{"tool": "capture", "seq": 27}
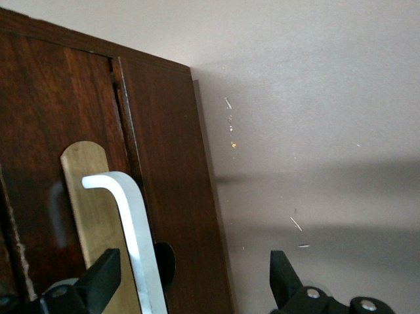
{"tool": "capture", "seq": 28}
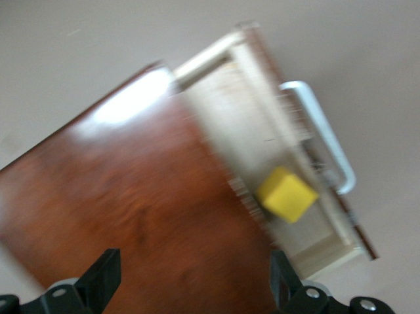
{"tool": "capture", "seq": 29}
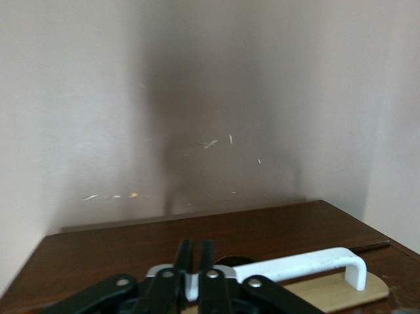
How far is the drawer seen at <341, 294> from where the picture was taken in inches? 6.8 inches
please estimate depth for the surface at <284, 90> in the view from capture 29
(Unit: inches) 11.8 inches
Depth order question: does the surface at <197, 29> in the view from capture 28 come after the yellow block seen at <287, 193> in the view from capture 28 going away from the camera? yes
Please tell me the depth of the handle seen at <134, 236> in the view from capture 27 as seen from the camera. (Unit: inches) 5.4 inches
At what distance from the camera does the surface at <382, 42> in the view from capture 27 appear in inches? 7.8 inches
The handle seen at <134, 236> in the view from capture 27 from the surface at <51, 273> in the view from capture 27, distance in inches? 1.7 inches
